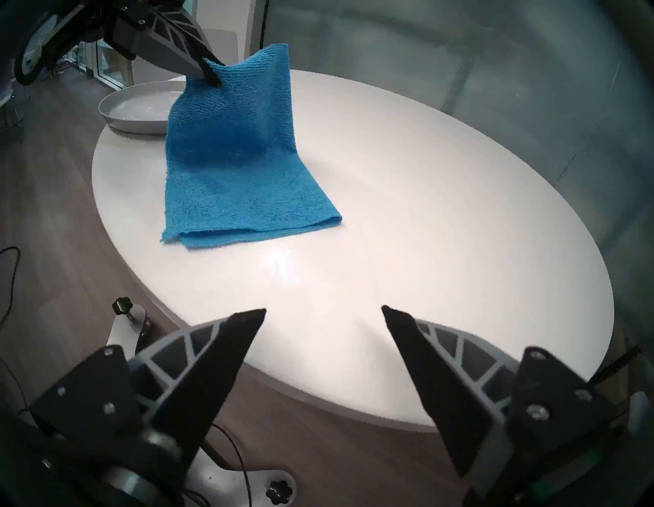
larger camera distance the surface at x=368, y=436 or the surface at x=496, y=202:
surface at x=368, y=436
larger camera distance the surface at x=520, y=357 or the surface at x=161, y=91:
surface at x=161, y=91
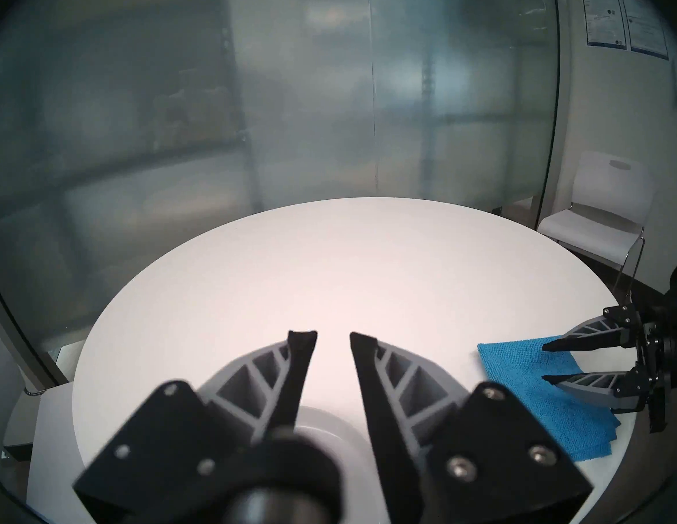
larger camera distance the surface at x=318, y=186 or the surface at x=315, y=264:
surface at x=318, y=186
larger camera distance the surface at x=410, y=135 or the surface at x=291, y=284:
surface at x=410, y=135
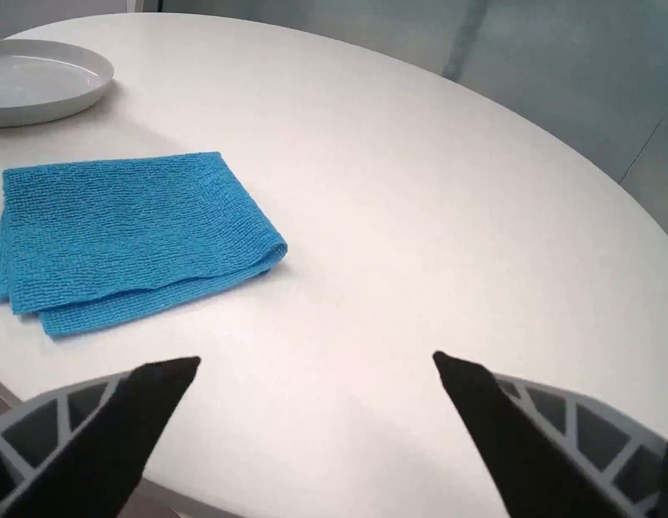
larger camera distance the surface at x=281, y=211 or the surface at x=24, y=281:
surface at x=281, y=211
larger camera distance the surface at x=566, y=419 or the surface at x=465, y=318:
surface at x=465, y=318
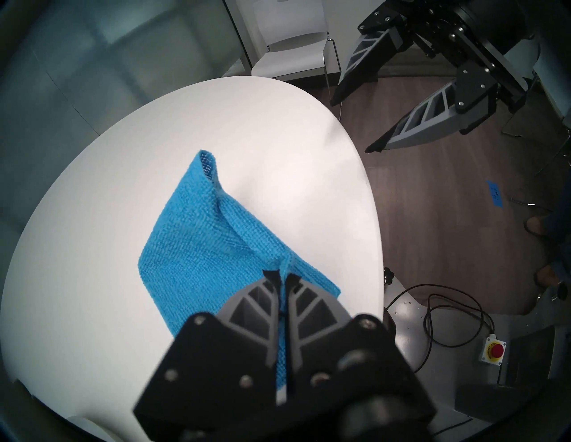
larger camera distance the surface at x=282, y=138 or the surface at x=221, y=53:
surface at x=221, y=53
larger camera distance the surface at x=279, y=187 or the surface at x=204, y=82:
surface at x=204, y=82
